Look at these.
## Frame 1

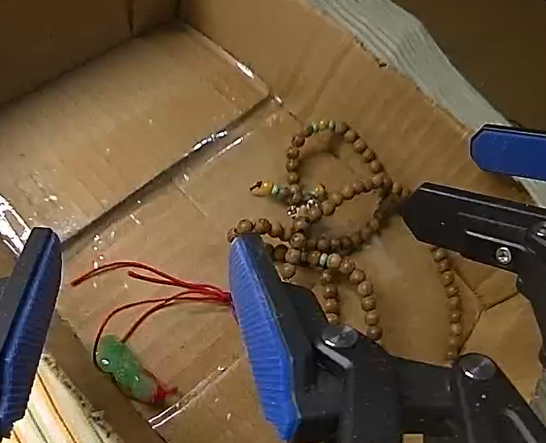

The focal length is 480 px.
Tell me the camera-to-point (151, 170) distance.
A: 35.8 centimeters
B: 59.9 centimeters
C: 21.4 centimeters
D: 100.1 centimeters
C
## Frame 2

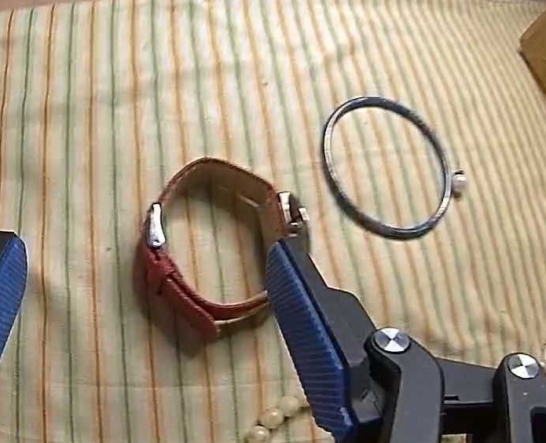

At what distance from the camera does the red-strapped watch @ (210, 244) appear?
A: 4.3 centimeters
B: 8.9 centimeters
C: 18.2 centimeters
C
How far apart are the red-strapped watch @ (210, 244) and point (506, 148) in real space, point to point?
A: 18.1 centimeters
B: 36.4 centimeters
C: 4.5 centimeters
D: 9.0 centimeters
A
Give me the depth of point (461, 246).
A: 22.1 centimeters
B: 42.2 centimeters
A
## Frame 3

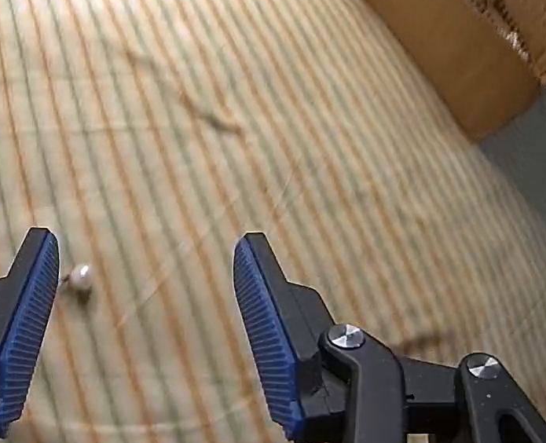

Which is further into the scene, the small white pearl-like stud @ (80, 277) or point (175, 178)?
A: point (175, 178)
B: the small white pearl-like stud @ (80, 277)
A
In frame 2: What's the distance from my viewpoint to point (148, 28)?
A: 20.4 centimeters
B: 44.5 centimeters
A
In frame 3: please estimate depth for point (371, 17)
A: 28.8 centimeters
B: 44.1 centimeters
A
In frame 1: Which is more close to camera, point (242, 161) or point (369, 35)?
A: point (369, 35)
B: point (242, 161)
B
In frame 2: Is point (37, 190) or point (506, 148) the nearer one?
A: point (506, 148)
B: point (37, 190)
B
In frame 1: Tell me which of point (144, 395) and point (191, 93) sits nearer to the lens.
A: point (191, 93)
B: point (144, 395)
B
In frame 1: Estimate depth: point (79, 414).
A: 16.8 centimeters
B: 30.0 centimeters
A
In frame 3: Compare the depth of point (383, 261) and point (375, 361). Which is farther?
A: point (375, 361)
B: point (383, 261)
B
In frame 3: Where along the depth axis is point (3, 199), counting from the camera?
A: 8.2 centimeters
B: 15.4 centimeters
B
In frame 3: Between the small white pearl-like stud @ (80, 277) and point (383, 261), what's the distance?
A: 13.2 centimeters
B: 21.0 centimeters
A
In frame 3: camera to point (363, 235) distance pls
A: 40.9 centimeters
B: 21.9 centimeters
B
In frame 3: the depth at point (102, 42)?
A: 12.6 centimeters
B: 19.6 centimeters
B
